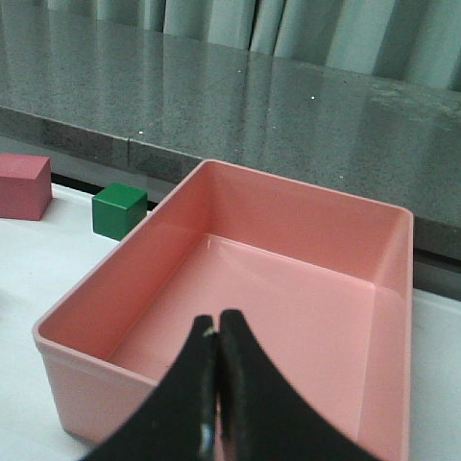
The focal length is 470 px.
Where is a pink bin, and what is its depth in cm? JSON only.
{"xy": [310, 259], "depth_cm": 56.2}
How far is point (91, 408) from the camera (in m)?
0.319
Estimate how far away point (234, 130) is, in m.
0.674
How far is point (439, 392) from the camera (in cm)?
43.0
